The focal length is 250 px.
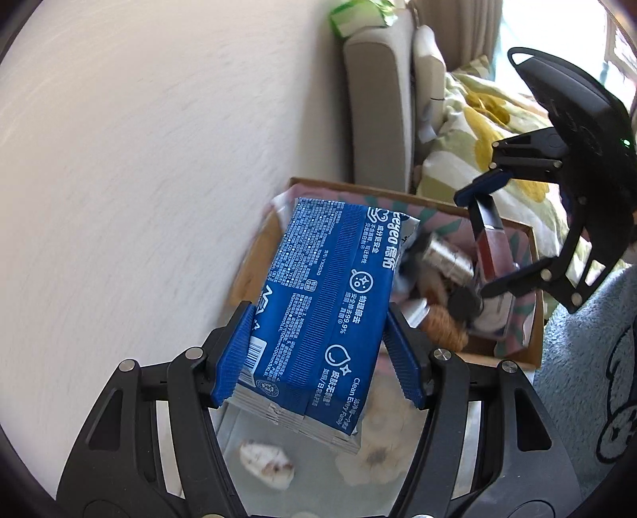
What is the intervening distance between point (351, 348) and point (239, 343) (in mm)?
47

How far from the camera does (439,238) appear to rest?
26.2 centimetres

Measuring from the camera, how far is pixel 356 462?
22.9 centimetres

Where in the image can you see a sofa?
(378, 104)

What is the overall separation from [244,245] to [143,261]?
0.129 metres

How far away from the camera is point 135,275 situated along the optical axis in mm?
142

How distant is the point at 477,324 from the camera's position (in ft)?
0.794

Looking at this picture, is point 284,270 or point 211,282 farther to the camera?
point 211,282

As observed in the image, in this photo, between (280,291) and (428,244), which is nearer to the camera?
(280,291)

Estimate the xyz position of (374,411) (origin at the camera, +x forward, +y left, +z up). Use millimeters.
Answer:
(261, -70, -186)

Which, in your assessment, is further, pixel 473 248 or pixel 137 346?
pixel 473 248

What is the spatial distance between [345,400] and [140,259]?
164 mm

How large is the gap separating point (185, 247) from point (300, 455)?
0.916 ft

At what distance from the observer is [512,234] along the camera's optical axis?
0.224 meters

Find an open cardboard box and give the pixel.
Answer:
(538, 322)

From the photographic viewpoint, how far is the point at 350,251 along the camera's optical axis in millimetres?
118

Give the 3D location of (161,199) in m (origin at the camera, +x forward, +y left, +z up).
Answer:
(0.151, 0.118, 0.048)

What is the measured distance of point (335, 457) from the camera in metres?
0.235

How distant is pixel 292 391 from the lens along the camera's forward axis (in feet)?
0.319
